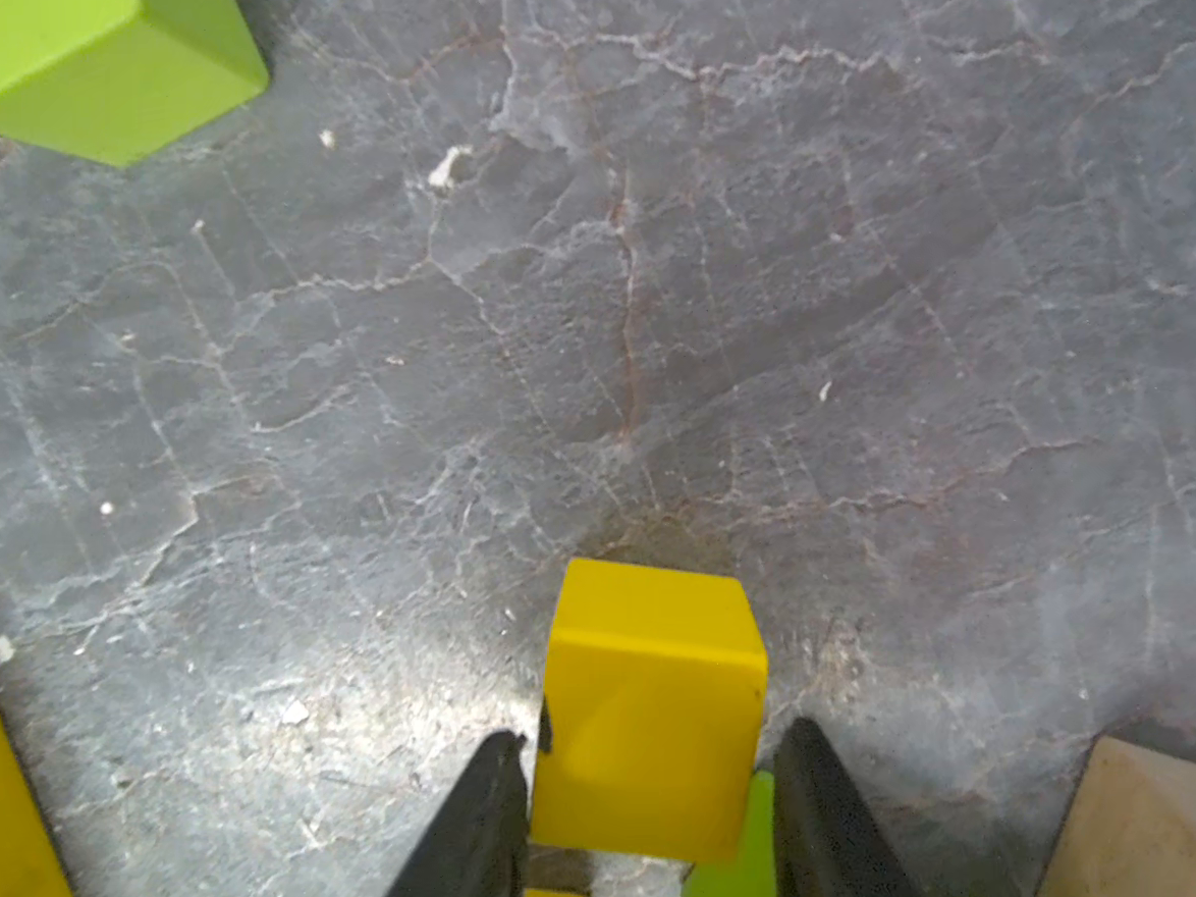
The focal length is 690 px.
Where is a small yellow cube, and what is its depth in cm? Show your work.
Location: (655, 667)
Opposite edges: (545, 699), (760, 726)
Span in pixels = sqrt((760 - 545)^2 + (726 - 699)^2) = 217 px
True span ≈ 2.9 cm
Depth = focal length * true span / span in pixels = 690 * 2.9 / 217 = 9.2 cm
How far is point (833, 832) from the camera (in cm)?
7.5
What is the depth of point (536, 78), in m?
0.114
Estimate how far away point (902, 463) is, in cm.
12.2
